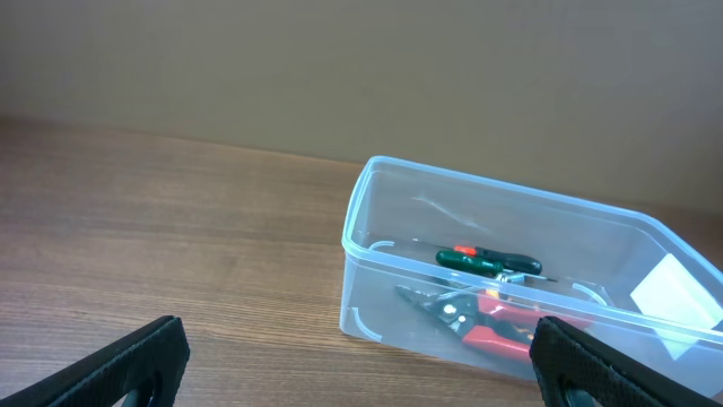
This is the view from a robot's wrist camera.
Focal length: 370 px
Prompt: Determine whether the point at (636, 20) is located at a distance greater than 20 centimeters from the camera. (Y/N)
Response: Y

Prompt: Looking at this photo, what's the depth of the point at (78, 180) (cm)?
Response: 44.7

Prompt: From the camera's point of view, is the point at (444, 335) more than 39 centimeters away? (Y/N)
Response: N

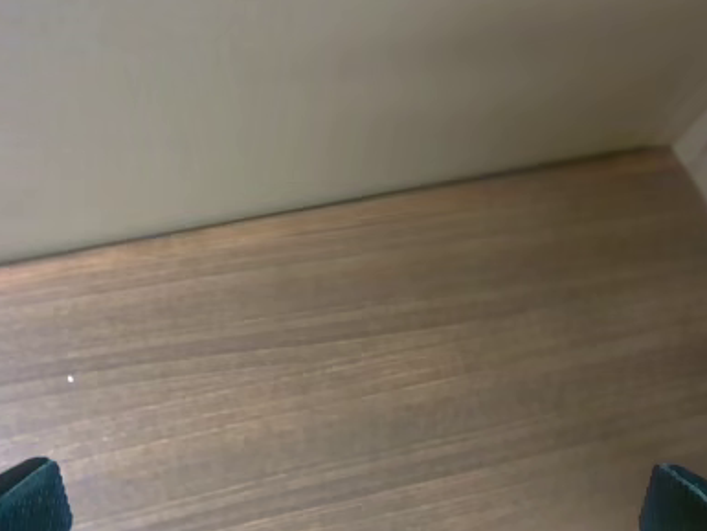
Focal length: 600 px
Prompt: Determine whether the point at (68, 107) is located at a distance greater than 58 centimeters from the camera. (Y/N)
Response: N

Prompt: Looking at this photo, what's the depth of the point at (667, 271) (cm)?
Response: 56.5

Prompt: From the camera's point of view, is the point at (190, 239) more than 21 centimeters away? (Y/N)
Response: Y

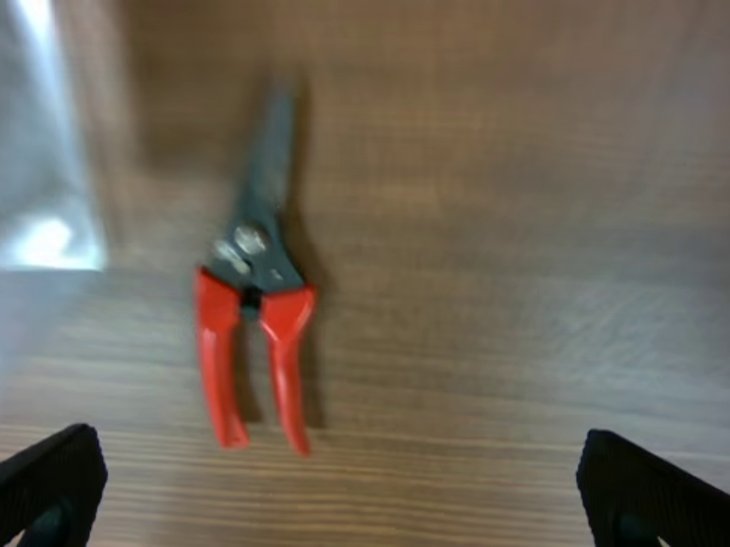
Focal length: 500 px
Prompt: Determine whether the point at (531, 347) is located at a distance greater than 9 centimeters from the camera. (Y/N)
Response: Y

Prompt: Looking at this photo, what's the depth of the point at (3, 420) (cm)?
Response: 26.1

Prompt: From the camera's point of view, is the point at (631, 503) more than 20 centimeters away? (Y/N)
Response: N

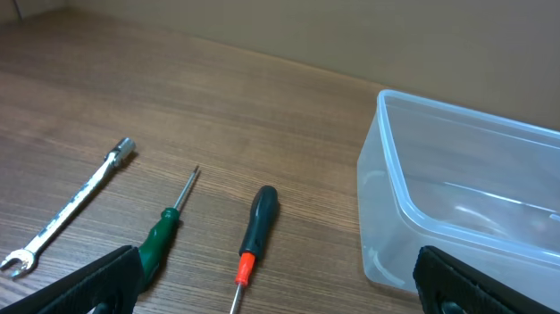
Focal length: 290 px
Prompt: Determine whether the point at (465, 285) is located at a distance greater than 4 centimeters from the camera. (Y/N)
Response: Y

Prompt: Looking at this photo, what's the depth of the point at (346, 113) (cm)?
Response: 45.7

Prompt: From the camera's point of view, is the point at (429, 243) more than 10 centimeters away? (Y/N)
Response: Y

